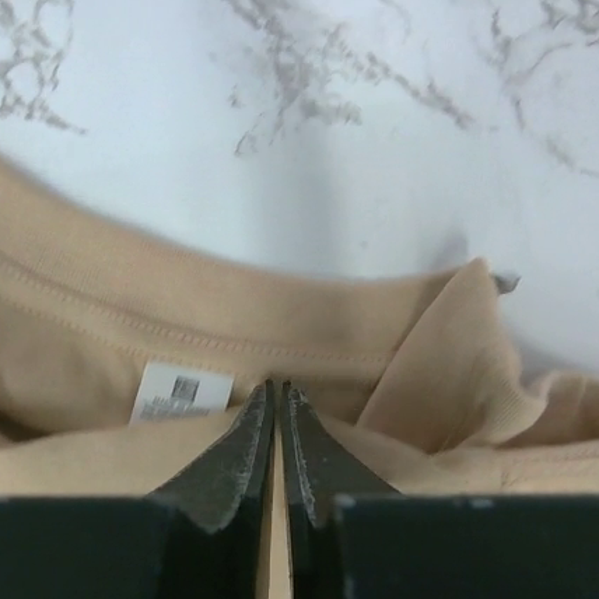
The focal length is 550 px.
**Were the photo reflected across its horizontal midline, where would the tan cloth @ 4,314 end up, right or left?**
left

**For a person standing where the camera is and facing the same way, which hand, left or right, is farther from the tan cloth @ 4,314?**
right

